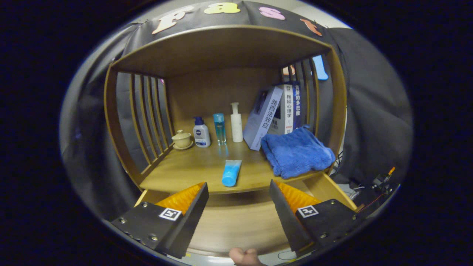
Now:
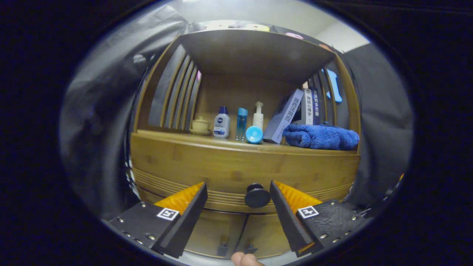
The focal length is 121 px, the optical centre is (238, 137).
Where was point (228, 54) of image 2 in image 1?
[183, 58]
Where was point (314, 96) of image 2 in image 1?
[295, 93]
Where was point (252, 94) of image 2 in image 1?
[225, 89]
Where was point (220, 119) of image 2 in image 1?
[198, 131]
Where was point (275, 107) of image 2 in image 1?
[252, 101]
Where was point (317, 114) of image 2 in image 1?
[298, 114]
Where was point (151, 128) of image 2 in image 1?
[146, 173]
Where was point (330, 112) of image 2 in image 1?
[313, 116]
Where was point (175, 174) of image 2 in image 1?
hidden
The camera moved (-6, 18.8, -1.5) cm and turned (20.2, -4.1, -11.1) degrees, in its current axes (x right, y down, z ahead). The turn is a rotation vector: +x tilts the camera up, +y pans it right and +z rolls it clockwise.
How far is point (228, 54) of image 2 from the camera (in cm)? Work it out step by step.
In image 1: (183, 58)
Lens distortion: too large to triangulate
Depth by eye ≈ 37.1 cm
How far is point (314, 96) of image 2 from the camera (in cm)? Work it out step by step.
In image 1: (295, 93)
Lens distortion: too large to triangulate
Depth by eye ≈ 38.9 cm
